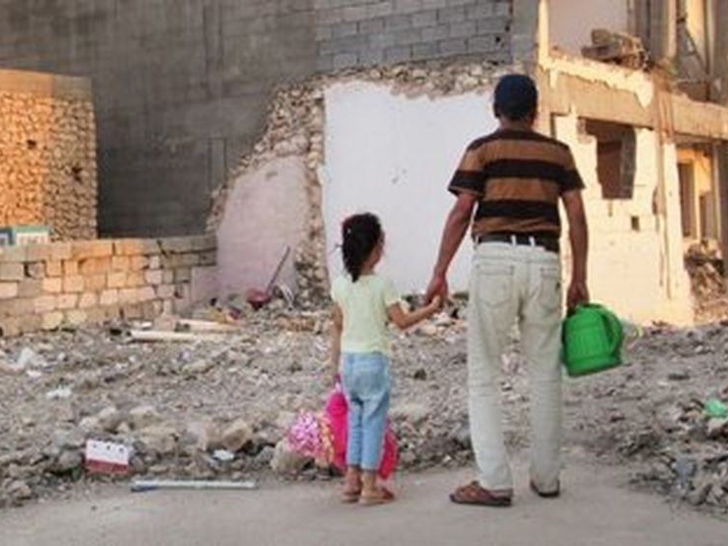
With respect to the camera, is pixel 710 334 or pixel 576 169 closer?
pixel 576 169

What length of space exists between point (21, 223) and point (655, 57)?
365 inches

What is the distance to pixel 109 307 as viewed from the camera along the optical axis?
13072mm

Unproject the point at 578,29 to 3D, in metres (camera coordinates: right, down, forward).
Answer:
(3.35, -3.79, 17.79)

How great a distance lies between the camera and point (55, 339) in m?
11.9

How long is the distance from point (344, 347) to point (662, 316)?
12.3 metres

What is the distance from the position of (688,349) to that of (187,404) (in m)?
4.03

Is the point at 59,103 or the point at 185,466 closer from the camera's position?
the point at 185,466

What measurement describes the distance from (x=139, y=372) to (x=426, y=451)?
4.51 m

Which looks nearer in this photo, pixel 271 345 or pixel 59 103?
pixel 271 345

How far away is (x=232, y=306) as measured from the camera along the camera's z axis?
14.2 meters

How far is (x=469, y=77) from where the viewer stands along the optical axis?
1302cm

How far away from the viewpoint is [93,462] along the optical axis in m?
6.00

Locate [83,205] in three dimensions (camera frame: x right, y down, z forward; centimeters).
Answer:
(-376, -90, 1534)

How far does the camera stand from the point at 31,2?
669 inches

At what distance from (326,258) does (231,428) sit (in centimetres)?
782

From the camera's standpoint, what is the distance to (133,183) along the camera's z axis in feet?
53.1

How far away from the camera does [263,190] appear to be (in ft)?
47.9

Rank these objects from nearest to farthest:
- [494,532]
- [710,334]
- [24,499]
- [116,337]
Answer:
[494,532] < [24,499] < [710,334] < [116,337]

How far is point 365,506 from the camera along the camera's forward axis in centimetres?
501

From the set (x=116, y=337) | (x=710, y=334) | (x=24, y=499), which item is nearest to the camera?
(x=24, y=499)

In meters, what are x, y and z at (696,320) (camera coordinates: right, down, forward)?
(5.11, 0.73, 17.55)

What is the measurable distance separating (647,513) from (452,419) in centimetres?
215
